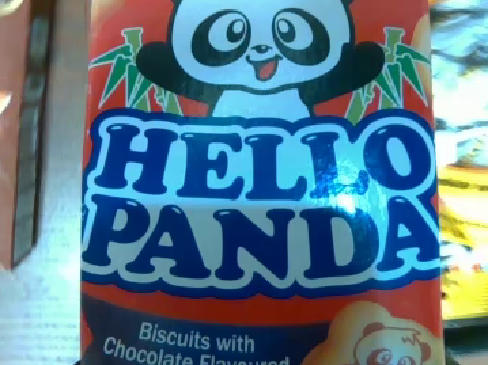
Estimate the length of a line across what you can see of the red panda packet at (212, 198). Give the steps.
Real size ≈ 5.3 cm
Edge pixels: (83, 198), (437, 198)
Size in pixels = 437 - 83 = 354 px
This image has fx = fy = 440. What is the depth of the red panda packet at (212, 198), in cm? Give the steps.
Distance = focal length · real size / size in pixels = 440 · 5.3 / 354 = 6.6 cm
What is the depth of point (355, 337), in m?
0.06
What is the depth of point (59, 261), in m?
0.25
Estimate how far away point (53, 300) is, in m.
0.25
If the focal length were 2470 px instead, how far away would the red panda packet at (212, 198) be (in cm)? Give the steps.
Distance = focal length · real size / size in pixels = 2470 · 5.3 / 354 = 37.0 cm
